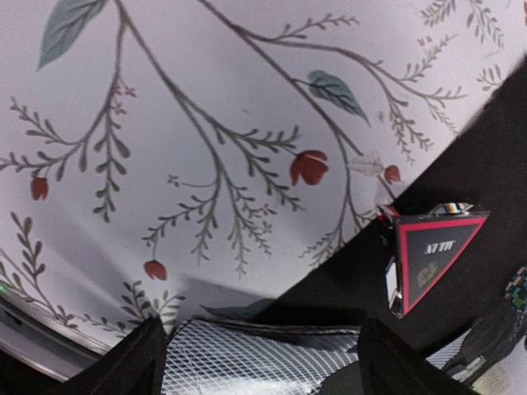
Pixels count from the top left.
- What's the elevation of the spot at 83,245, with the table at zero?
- Its height is 0.0 cm.
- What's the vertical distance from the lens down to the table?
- The camera is at 6.9 cm.
